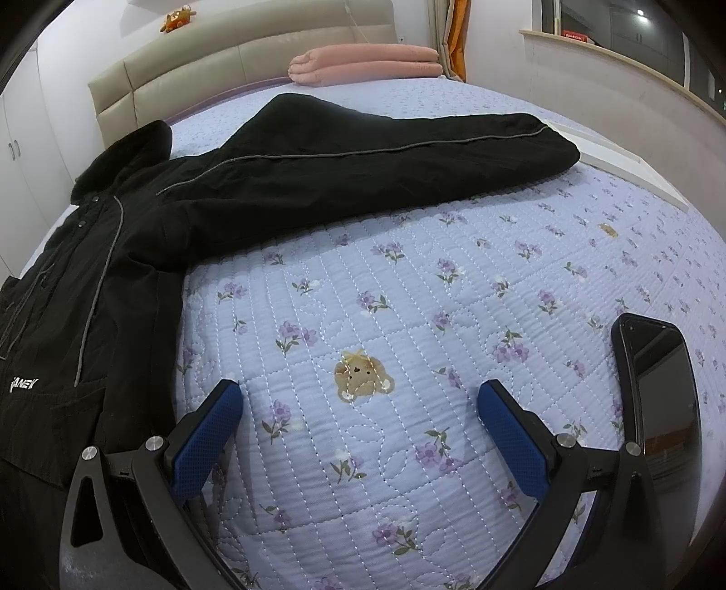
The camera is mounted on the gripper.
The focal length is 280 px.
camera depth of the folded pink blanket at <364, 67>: 80.6 cm
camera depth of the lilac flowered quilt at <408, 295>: 12.6 cm
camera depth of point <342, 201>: 16.3 cm
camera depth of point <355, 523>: 6.9 cm
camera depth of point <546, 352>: 10.0 cm
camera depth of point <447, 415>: 9.0 cm
